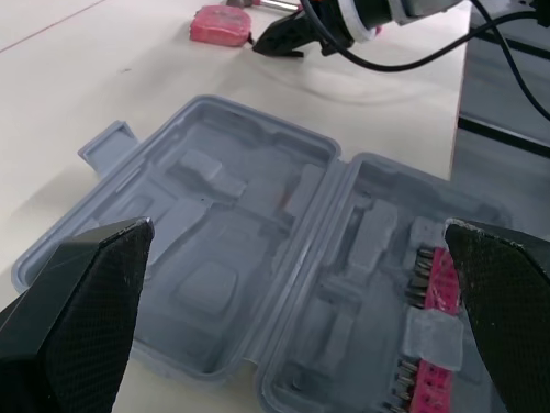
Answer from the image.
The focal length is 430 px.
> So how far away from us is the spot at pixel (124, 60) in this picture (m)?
~0.38 metres
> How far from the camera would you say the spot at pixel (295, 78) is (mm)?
~410 millimetres
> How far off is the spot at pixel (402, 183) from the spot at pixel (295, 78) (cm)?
~16 centimetres
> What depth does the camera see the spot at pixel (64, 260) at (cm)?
~7 centimetres
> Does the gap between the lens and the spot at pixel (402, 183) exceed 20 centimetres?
Yep
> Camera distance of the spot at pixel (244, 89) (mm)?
~382 millimetres
